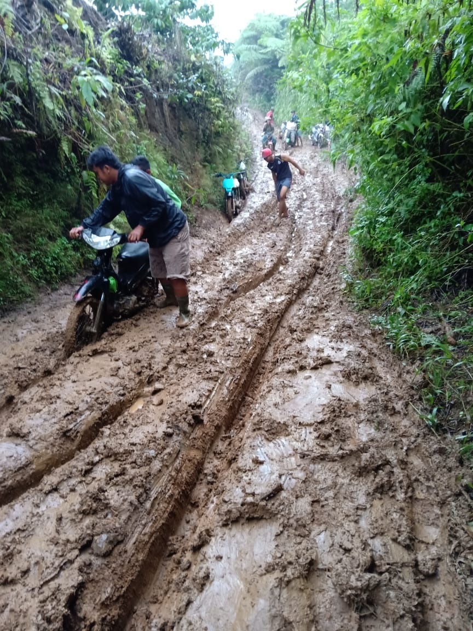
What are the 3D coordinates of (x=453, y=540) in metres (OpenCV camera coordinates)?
(1.01, 1.06, 1.62)

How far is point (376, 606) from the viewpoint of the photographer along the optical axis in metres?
1.40

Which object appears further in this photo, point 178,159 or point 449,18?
point 178,159

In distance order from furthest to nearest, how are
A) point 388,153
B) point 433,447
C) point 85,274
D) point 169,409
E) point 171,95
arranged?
point 171,95 > point 85,274 > point 388,153 > point 169,409 > point 433,447

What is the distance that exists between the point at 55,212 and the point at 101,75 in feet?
6.40

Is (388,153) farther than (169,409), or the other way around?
(388,153)

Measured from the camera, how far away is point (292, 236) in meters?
6.19

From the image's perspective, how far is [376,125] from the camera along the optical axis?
328cm

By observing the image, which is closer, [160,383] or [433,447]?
[433,447]

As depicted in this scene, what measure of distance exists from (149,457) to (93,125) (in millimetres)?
4990

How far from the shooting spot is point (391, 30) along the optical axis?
3.01m

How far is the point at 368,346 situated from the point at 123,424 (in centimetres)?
210

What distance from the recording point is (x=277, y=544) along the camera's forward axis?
167 centimetres

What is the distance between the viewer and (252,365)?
9.78 feet

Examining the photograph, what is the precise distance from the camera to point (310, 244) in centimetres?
558

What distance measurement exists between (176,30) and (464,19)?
29.1 ft

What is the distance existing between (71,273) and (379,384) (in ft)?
13.0

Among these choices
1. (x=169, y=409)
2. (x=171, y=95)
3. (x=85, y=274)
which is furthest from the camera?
(x=171, y=95)

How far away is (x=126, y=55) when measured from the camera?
23.1ft

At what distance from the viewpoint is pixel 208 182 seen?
27.7 feet

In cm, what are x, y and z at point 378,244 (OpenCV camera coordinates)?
(157, -79, 383)

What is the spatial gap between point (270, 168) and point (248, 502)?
662 centimetres

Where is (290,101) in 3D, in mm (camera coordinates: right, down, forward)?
(2912, -11576, 18703)
